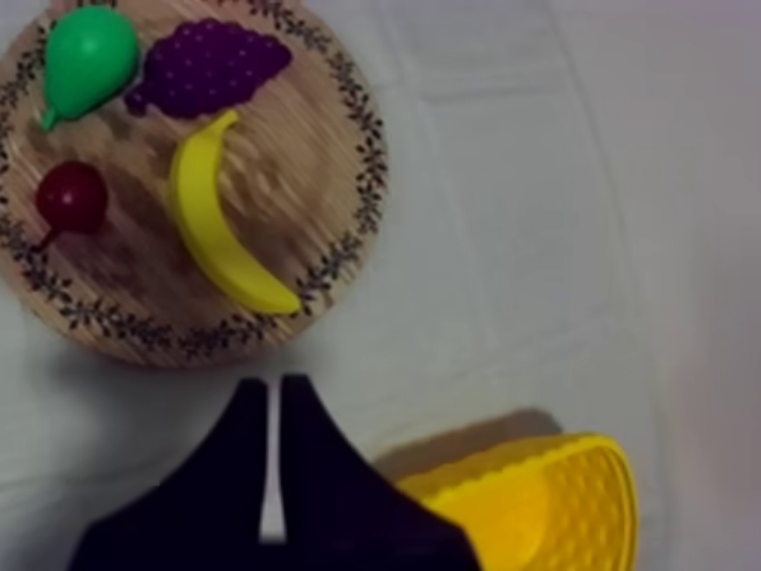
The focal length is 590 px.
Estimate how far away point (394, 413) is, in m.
0.438
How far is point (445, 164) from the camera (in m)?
0.464
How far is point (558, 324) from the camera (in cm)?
48.7
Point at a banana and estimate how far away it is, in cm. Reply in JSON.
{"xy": [225, 260], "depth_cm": 37.2}
